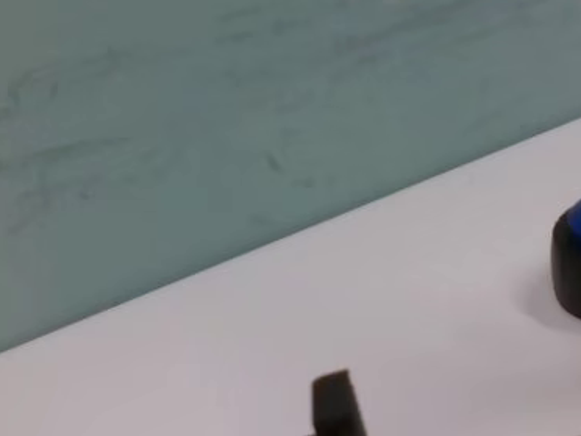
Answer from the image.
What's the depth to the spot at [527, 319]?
15.4 in
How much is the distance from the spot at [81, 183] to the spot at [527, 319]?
10.7 in
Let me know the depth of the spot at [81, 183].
21.3 in
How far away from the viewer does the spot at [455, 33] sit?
23.1 in
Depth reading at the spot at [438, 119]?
23.5 in
